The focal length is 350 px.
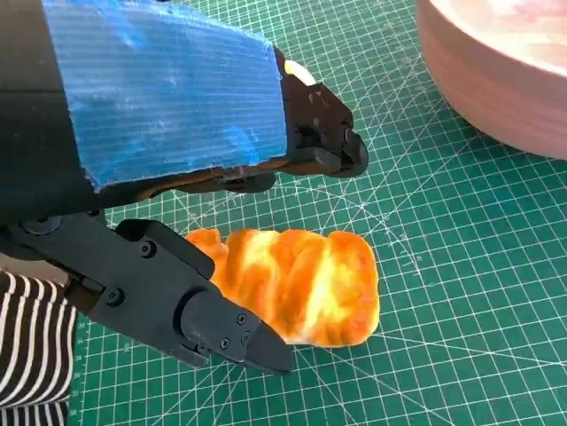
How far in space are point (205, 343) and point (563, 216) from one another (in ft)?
0.68

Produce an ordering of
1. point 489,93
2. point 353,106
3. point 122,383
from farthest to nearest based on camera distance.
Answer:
point 353,106
point 122,383
point 489,93

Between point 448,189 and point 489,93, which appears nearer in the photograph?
point 489,93

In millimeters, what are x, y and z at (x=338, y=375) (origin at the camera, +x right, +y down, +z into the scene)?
(29, 83, 180)

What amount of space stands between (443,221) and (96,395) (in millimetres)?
226

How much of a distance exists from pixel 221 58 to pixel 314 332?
124 mm

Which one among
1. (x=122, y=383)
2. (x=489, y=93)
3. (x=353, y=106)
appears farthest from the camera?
(x=353, y=106)

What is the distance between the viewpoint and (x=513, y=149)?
21.8 centimetres

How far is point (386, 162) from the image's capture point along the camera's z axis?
0.23 meters

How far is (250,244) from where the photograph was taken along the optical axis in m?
0.17

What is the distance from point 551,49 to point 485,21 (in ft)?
0.15

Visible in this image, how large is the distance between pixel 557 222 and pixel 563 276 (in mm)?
32

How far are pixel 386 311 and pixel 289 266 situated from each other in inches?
2.55

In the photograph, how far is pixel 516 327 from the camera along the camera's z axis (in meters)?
0.17

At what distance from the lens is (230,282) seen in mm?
164

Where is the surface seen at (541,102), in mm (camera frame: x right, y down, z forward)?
(105, -46, 139)

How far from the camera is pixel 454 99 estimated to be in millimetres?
187

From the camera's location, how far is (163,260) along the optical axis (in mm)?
86

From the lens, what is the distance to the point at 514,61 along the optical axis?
13.2 centimetres

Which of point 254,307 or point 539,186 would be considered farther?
point 539,186

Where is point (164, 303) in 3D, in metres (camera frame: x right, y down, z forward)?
(-0.029, 0.022, 0.086)

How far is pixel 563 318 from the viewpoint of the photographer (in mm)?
172

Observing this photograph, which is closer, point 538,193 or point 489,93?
point 489,93
